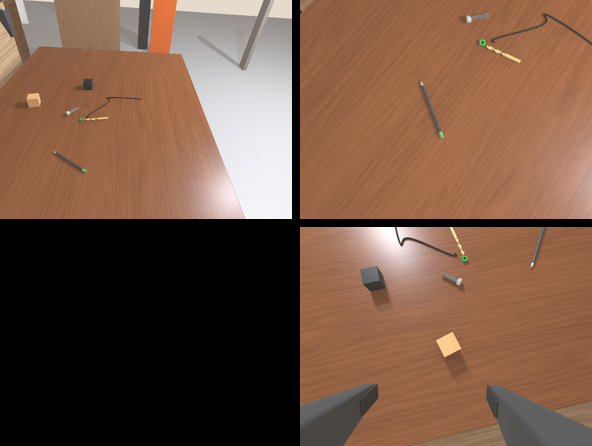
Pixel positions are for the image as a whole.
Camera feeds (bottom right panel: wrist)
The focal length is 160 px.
* **the block at pixel (x=448, y=344) distance to camera:** 315 millimetres
* **lens-to-bolt at pixel (x=452, y=278) distance:** 367 millimetres
* **3D distance between the block at pixel (x=448, y=344) and the bolt at pixel (x=452, y=278):** 158 millimetres
* **the cube at pixel (x=372, y=278) depth estimate:** 338 millimetres
* **which nearer pixel (x=382, y=290) or pixel (x=481, y=440):** pixel (x=382, y=290)
